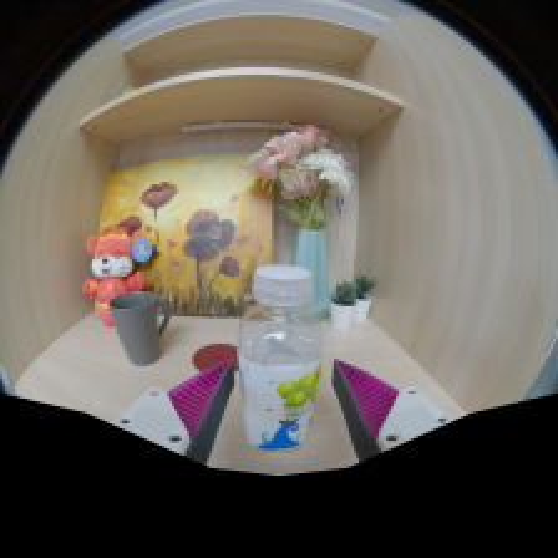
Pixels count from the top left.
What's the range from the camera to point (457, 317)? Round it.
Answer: 9 in
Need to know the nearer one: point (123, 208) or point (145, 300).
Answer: point (145, 300)
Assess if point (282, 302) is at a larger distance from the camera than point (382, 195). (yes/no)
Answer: no
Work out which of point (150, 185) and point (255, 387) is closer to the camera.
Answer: point (255, 387)
